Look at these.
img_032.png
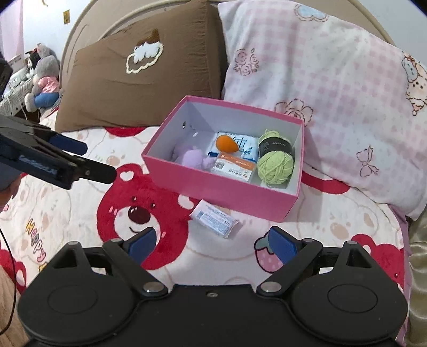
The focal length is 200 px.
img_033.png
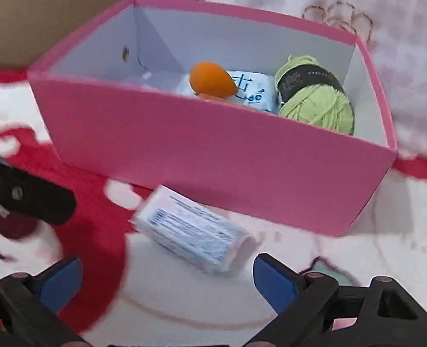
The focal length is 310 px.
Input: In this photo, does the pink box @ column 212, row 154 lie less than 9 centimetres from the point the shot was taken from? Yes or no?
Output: No.
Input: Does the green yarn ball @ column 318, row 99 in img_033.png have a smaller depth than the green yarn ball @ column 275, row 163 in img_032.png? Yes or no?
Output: Yes.
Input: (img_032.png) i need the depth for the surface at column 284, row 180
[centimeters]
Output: 39.4 centimetres.
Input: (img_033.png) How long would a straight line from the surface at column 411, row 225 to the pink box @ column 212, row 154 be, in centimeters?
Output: 21.8 centimetres.
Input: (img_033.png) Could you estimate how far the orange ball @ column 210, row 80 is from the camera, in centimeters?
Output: 32.7 centimetres.
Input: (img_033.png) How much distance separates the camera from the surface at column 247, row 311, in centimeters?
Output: 20.9 centimetres.
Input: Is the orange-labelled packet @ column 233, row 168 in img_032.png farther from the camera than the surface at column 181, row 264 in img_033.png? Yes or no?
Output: Yes.
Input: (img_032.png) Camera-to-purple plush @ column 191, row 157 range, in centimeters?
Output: 42.2 centimetres.
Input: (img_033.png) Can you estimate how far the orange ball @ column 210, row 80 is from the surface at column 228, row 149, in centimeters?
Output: 13.5 centimetres.
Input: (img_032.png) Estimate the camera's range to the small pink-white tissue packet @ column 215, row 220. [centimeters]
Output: 37.0 centimetres.
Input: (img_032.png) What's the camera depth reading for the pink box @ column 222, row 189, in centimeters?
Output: 34.9 centimetres.
